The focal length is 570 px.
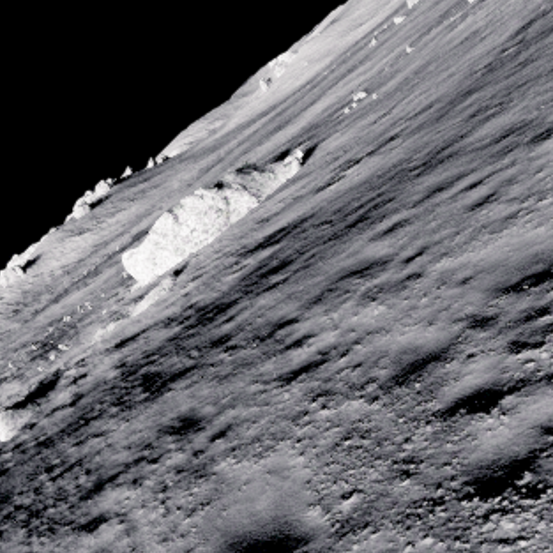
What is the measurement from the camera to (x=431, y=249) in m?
8.87

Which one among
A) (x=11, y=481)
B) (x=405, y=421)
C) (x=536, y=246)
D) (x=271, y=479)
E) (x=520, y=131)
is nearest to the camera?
(x=405, y=421)

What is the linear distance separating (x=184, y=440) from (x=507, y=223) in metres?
5.65

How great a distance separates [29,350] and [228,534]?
33725 millimetres

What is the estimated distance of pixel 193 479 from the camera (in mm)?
7302

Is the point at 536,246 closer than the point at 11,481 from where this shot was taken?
Yes

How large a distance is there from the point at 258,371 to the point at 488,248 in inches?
153

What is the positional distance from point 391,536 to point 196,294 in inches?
543

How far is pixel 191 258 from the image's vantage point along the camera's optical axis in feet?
80.0

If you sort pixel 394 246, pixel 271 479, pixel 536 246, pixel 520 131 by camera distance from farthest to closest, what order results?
pixel 520 131
pixel 394 246
pixel 536 246
pixel 271 479

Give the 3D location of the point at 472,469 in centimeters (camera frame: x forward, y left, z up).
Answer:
(456, -156, -156)

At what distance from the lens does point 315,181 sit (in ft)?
69.8

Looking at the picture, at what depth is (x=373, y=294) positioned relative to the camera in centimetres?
885

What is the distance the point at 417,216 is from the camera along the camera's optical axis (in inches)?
418

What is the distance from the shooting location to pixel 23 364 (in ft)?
104

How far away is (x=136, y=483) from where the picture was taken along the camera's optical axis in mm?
8284

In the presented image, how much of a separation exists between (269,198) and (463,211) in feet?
52.4

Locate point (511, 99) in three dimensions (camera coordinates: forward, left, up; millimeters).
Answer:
(12990, -5106, 3836)

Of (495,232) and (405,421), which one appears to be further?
(495,232)

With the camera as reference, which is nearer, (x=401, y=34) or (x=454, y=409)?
(x=454, y=409)

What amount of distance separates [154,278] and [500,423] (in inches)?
883

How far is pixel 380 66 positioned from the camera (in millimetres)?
39101

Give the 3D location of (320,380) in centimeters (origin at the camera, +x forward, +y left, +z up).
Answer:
(752, -57, -141)
